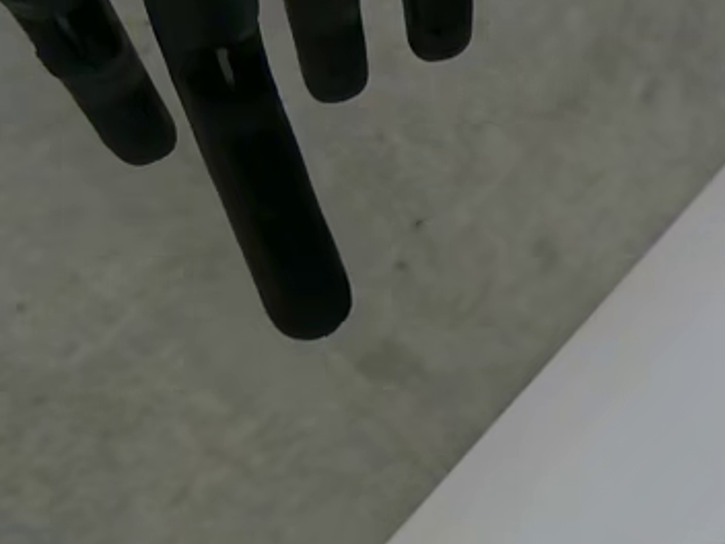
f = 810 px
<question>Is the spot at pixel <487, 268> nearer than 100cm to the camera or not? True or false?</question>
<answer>True.</answer>
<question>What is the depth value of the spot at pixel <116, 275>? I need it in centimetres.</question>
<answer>63.1cm, roughly.</answer>
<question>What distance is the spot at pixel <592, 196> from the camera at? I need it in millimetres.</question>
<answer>Roughly 752mm from the viewpoint.</answer>
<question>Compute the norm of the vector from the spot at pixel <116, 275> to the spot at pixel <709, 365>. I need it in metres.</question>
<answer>Roughly 0.428m.</answer>
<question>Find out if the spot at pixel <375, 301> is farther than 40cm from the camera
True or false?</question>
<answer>True.</answer>
